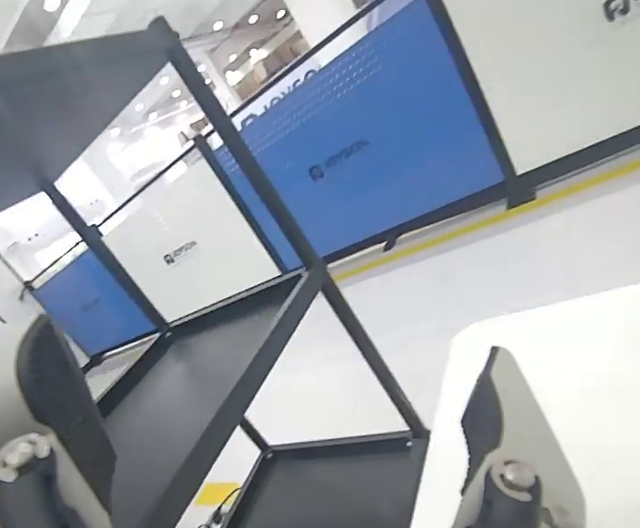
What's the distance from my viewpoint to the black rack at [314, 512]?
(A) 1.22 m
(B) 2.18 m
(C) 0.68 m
C

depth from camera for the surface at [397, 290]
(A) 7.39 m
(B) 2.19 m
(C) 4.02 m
B

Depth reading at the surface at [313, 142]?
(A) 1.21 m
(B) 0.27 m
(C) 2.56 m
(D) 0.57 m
C

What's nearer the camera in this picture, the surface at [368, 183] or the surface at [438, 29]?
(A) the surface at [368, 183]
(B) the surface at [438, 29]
B

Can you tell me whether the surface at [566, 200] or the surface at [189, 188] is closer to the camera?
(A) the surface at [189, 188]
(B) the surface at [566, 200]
B

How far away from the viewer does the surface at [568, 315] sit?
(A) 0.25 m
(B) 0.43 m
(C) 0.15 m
B

